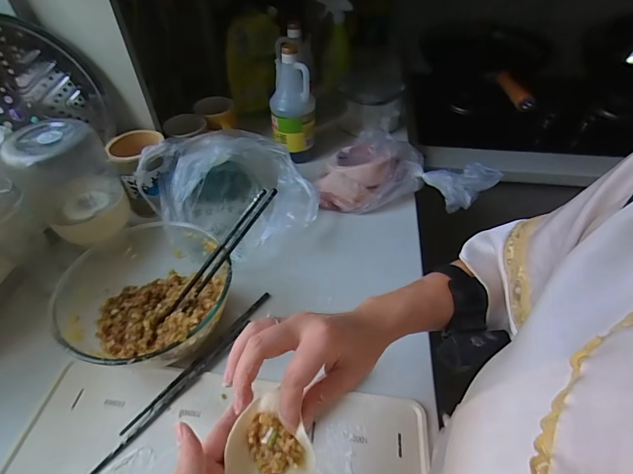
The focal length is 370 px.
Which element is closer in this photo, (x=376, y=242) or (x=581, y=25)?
(x=376, y=242)

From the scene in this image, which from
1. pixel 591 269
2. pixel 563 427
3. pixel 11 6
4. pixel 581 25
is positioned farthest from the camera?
pixel 581 25

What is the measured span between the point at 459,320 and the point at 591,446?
0.233 metres

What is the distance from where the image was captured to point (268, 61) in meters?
0.840

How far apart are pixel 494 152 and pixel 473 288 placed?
2.295 feet

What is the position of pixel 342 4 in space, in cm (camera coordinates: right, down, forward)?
(6.3, -56.9, 89.2)

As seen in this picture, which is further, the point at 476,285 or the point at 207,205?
the point at 207,205

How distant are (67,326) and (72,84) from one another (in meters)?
0.390

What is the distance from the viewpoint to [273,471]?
0.876ft

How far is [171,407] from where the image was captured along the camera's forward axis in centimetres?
42.2

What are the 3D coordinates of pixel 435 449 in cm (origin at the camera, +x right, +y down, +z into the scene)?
(12.6, 22.5, 38.9)

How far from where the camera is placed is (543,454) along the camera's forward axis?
0.526ft

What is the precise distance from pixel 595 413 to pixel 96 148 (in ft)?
1.978

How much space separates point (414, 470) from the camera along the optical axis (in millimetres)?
381

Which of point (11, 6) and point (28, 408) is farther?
point (28, 408)

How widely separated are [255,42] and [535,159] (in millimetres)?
736

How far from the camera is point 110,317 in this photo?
0.464 m

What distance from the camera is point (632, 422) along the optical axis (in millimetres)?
144

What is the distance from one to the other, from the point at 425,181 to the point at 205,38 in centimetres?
67.0

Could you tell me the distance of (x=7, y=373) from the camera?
1.765ft

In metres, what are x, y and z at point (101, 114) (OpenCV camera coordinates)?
(-0.357, -0.203, 0.602)

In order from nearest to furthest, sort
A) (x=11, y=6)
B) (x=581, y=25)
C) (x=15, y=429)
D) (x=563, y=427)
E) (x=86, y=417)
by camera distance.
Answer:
(x=563, y=427), (x=86, y=417), (x=11, y=6), (x=15, y=429), (x=581, y=25)

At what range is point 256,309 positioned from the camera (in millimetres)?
510
